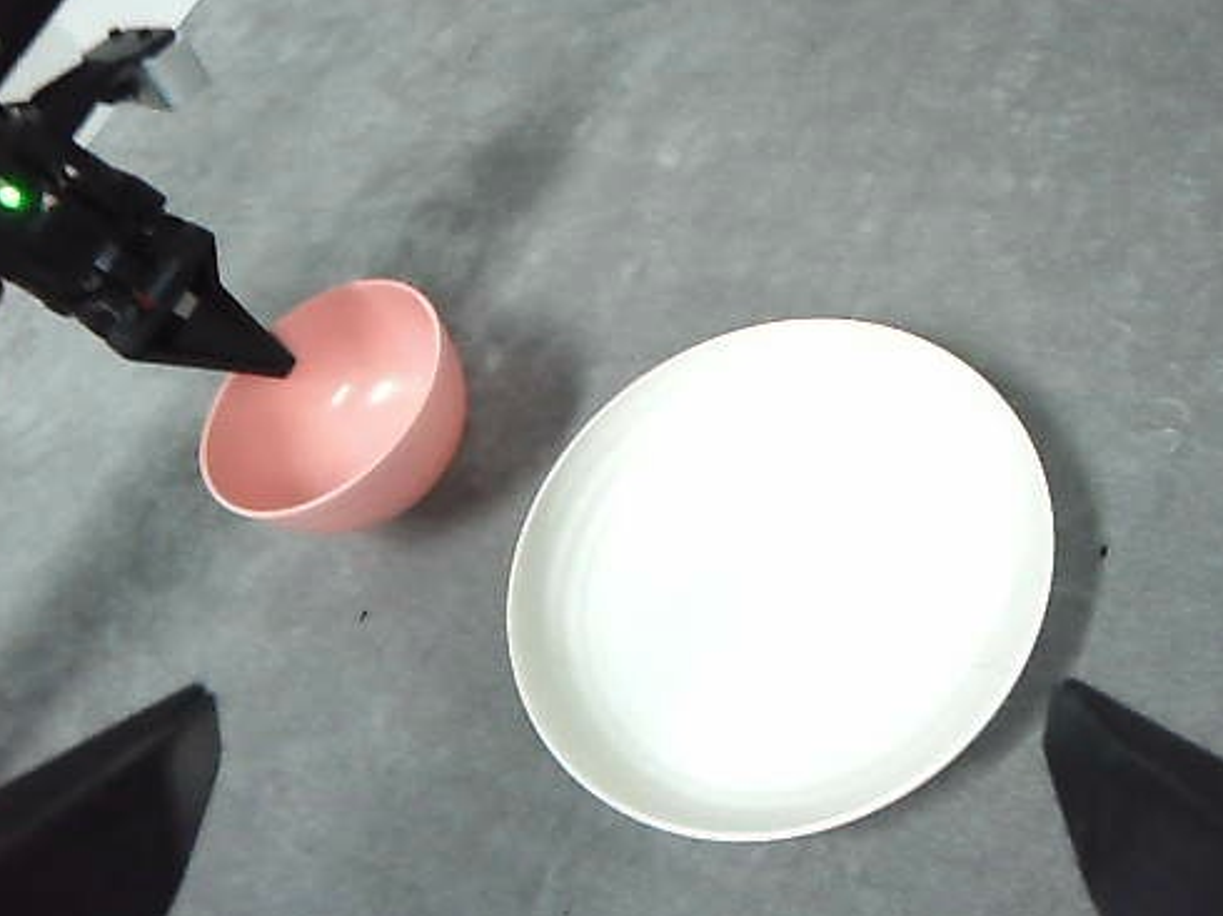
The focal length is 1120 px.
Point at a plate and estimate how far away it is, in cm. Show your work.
Position in the image: (779, 570)
Endpoints: (510, 580), (1052, 580)
Size in the image = 1052 − 510 = 542 px
Actual size ≈ 19.8 cm
Depth = focal length × actual size / size in the image = 1120 × 19.8 / 542 = 40.9 cm
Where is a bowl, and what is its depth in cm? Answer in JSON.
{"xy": [338, 415], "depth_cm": 54.2}
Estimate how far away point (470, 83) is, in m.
0.688
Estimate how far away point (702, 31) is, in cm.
61.7
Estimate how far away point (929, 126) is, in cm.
50.8
